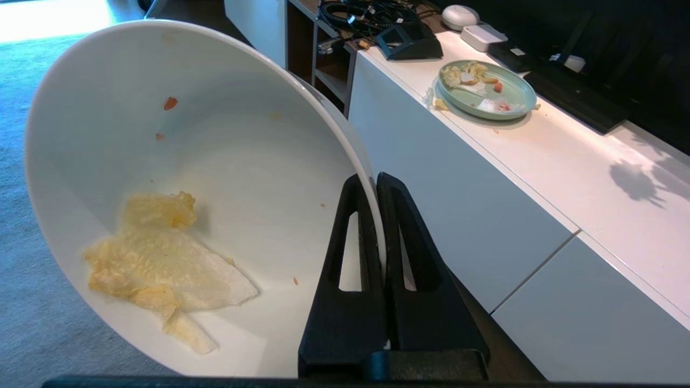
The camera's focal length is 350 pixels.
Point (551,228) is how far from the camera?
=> 21.3 inches.
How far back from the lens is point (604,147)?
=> 25.9 inches.
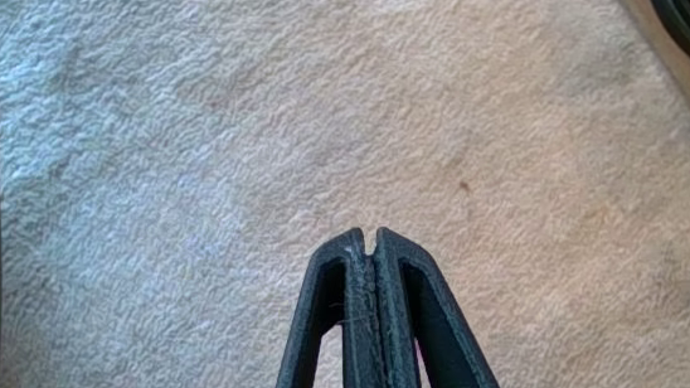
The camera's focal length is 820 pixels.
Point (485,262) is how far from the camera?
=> 27.0 inches.
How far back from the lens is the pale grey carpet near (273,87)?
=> 27.9 inches.
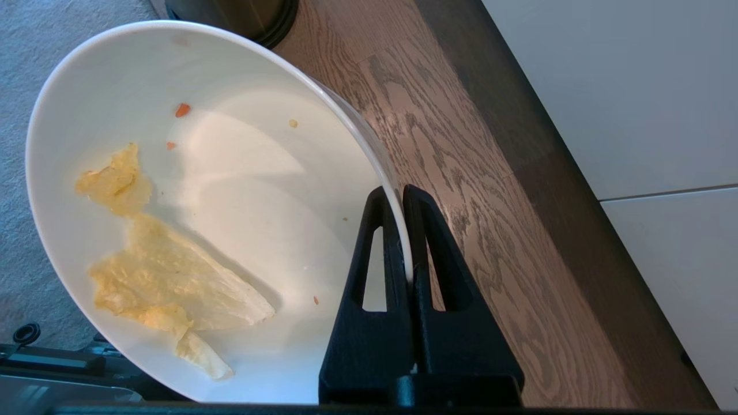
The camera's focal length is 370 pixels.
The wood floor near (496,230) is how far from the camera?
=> 26.0 inches.
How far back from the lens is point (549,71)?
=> 20.3 inches.
